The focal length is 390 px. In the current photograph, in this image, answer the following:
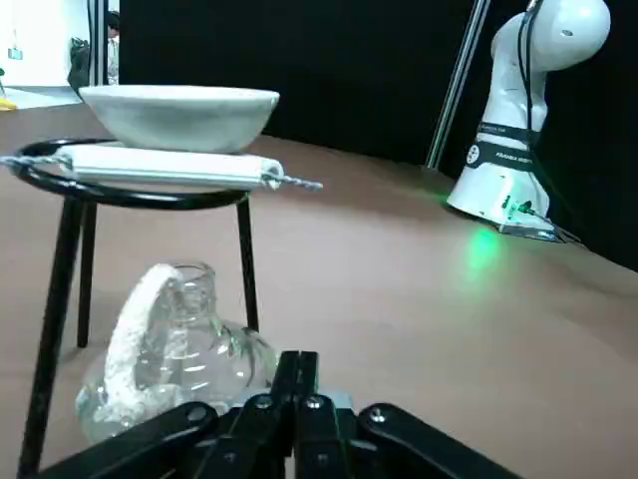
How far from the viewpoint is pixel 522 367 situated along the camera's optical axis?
11.89 inches

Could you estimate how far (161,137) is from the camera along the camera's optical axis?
0.119 metres

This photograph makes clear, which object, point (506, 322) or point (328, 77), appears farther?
point (328, 77)

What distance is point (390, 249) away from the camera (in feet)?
1.621

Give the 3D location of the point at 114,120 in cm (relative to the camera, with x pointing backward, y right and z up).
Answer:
(-11.6, -6.2, 3.8)

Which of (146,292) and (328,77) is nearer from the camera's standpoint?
(146,292)

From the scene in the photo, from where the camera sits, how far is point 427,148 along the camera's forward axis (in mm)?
1408

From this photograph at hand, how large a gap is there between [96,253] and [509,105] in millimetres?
710

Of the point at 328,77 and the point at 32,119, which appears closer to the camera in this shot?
the point at 32,119

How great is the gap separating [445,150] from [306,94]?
0.540m

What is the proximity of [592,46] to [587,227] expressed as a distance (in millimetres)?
323

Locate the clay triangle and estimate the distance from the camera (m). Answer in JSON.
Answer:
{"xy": [164, 167], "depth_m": 0.120}

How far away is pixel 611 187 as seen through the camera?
2.298 ft

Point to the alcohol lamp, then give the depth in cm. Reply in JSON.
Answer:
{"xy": [189, 349], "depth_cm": 16.1}

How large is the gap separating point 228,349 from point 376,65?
4.236 feet

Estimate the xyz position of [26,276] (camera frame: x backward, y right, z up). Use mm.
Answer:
(-276, -212, -23)

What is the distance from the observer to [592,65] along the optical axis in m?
0.751

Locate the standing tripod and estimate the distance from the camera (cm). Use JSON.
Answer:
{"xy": [63, 299], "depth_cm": 11.7}

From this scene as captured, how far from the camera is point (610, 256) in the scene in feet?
2.276

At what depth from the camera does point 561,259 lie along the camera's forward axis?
623mm
